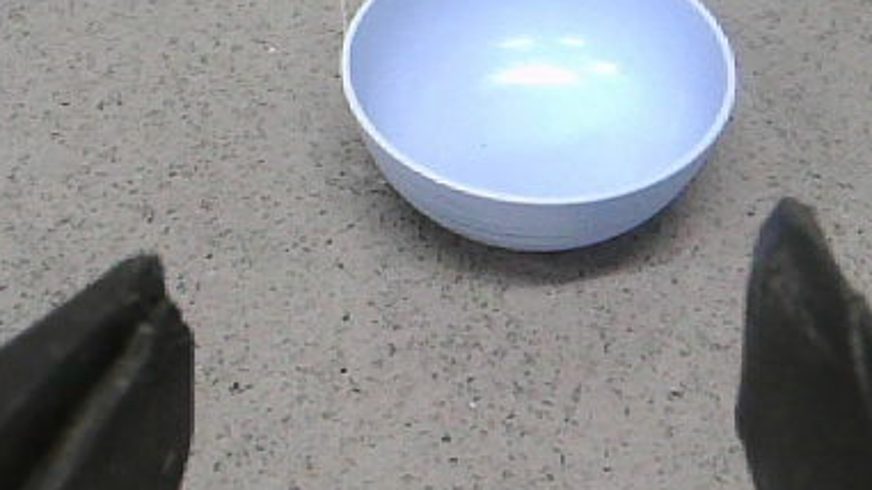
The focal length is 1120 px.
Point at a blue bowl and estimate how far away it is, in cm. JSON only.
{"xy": [541, 88], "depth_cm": 43.6}
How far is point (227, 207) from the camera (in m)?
0.401
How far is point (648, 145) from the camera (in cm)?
40.8
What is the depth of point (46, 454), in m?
0.083
